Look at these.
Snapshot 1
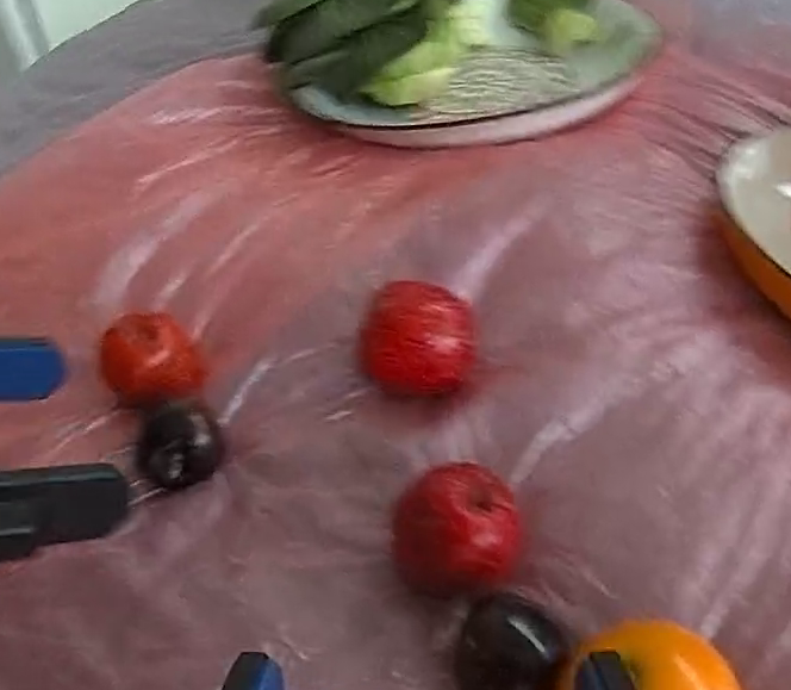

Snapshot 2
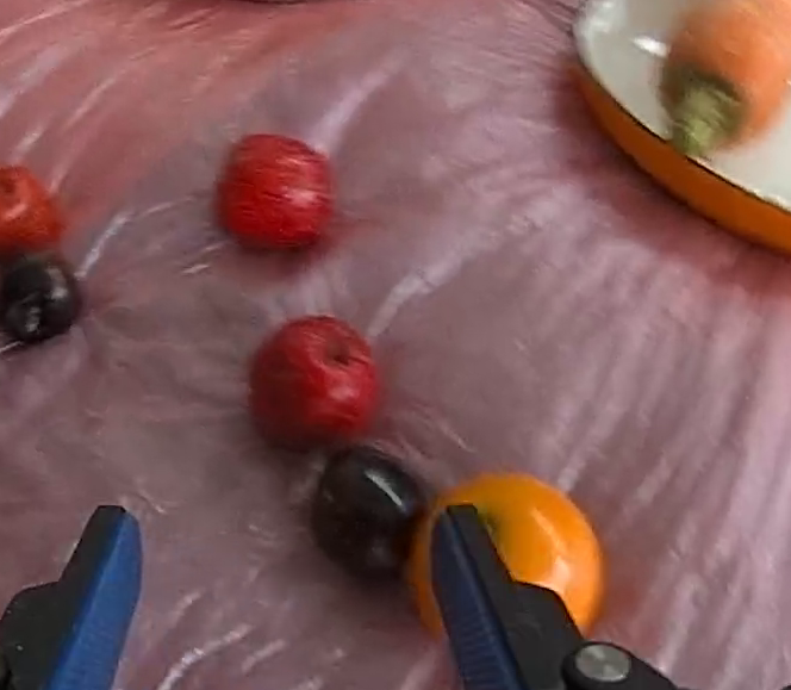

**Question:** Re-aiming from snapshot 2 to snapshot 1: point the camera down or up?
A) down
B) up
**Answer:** B

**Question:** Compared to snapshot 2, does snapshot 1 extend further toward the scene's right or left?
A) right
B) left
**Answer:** B

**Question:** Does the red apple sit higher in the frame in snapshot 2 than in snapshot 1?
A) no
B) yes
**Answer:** B

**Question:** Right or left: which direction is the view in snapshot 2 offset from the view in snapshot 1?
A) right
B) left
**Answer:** A

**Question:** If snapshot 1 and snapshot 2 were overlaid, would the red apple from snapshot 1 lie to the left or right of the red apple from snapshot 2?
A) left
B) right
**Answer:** B

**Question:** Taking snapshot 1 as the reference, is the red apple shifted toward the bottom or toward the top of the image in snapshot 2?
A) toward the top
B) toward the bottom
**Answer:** A

